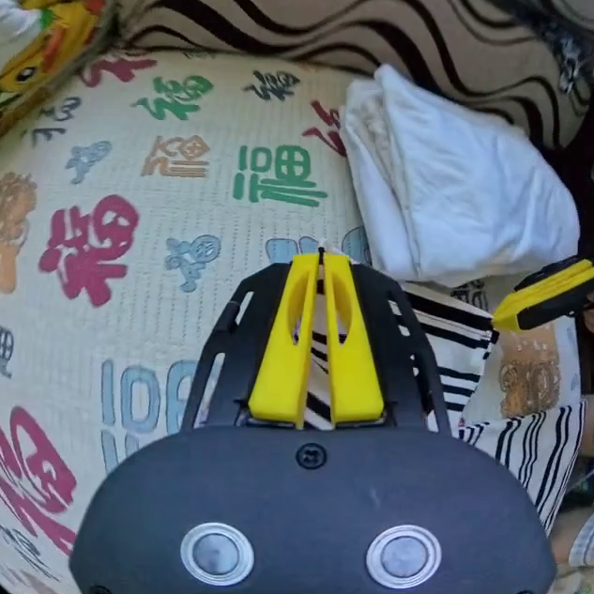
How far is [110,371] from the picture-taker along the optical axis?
0.715ft

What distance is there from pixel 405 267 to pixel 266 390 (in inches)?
6.81

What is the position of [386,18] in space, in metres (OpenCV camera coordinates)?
(0.132, -0.427, 0.241)

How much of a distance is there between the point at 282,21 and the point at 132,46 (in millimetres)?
281

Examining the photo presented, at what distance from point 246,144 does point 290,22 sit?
24.4 cm

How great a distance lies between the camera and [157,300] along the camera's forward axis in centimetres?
24.0

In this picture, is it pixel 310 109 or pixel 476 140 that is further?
pixel 310 109

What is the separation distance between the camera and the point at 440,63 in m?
0.293

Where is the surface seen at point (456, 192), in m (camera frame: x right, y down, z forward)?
(0.145, -0.090, 0.197)

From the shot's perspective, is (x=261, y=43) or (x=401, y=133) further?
(x=261, y=43)

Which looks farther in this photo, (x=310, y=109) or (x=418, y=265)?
(x=310, y=109)

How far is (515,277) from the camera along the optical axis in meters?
0.297

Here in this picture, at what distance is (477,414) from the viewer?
0.256m

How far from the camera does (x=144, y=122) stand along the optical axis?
0.279m

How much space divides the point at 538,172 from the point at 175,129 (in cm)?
49.4

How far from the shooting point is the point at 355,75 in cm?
36.2

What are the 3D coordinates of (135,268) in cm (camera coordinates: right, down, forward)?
(-16.5, -2.3, 24.3)

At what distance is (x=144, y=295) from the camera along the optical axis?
0.784 feet

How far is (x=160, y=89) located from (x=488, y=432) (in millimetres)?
654

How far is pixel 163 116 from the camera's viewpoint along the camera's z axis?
28.5 cm

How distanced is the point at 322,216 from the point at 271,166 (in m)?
0.090
